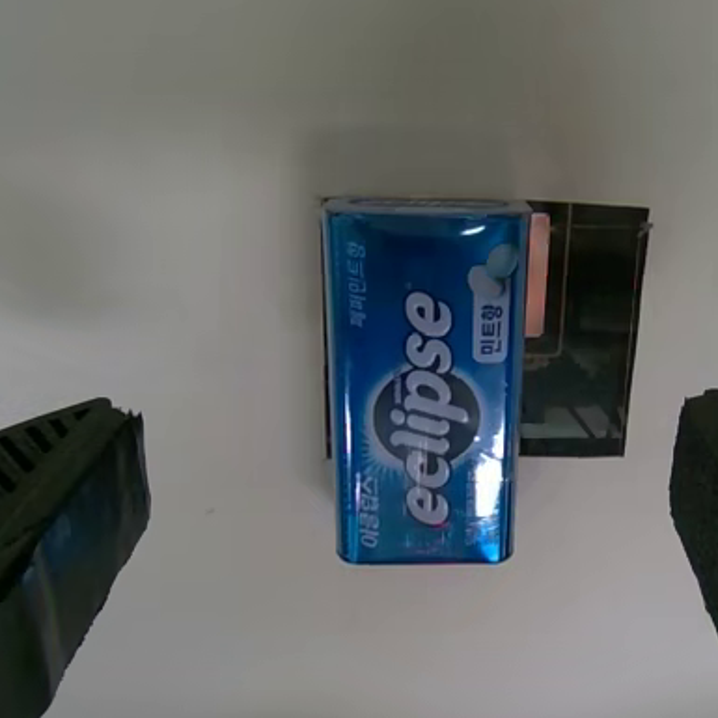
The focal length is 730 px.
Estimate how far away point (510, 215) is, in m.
0.133
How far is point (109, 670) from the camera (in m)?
0.187
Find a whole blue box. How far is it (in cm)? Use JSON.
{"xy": [424, 275], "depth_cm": 13.4}
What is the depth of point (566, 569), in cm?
18.5
